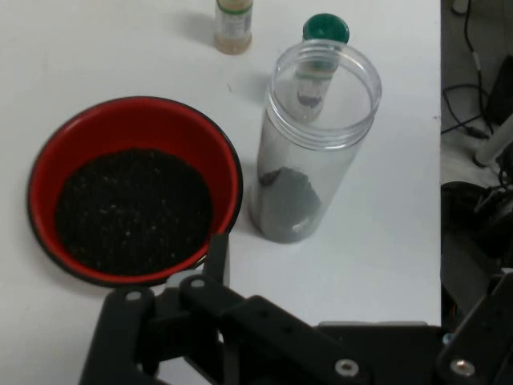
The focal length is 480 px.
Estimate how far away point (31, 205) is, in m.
0.345
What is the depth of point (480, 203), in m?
0.861
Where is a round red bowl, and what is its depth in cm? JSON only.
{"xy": [139, 122], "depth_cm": 40.1}
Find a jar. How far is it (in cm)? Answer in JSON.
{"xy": [305, 156], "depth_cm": 27.7}
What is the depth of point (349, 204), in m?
0.430
